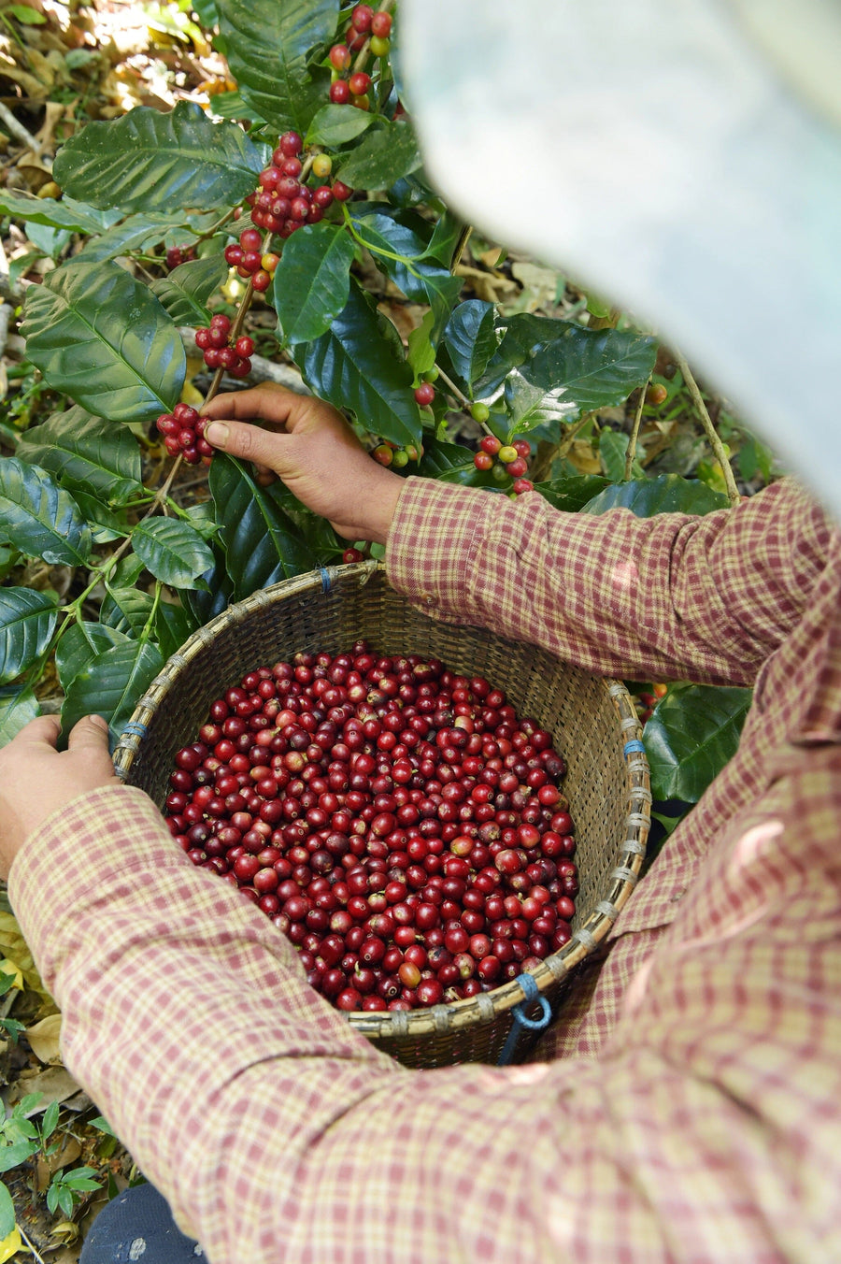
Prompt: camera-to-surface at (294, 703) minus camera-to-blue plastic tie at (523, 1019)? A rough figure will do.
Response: Roughly 23 centimeters.

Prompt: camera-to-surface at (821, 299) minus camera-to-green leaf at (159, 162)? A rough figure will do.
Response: Roughly -39 centimeters.

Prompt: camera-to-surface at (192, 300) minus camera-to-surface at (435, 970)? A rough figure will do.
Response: Roughly 11 centimeters.

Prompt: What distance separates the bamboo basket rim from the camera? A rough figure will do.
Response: About 60 centimeters from the camera.

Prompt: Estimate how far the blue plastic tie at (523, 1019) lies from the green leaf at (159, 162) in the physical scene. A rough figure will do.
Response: Roughly 59 centimeters in a straight line.

